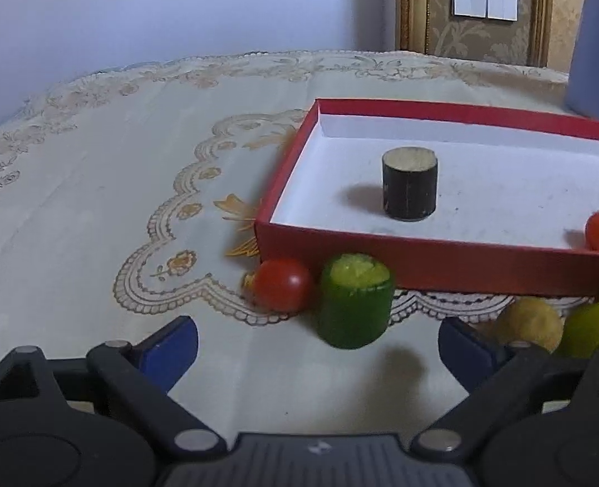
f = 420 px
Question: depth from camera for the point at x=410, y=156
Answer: 0.237m

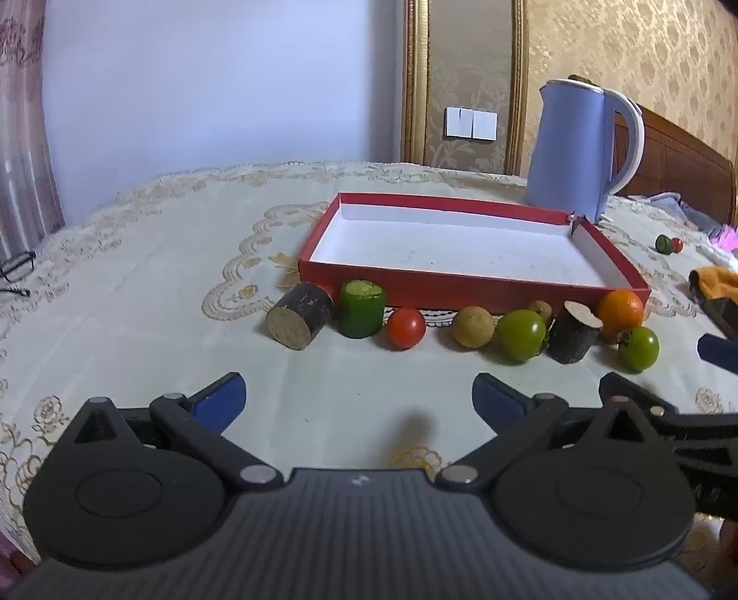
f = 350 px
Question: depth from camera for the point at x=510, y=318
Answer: 0.210m

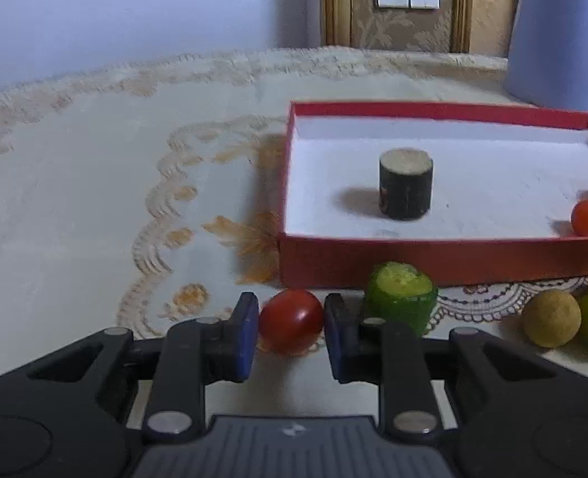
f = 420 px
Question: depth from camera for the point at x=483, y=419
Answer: 0.058m

